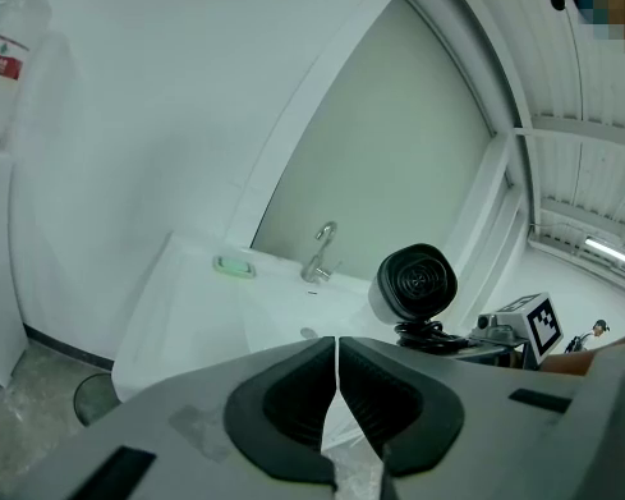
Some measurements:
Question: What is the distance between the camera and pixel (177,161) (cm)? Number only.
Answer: 48.4

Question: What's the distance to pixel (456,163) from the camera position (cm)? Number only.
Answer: 118.7

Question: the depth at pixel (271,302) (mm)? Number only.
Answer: 635

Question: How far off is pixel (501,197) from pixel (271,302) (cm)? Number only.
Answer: 298.1

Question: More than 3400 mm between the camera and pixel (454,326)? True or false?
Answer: false

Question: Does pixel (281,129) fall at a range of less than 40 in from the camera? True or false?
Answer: true

